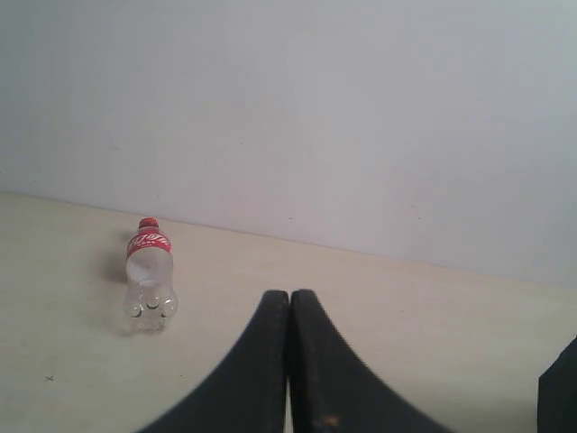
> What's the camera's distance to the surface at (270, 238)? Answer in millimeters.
809 mm
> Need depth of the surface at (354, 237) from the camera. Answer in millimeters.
788 mm
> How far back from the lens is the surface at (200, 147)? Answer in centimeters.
77 cm
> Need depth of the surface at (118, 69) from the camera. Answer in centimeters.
74 cm
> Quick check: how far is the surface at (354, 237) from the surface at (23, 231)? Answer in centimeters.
56 cm
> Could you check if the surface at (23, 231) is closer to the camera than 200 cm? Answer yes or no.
Yes
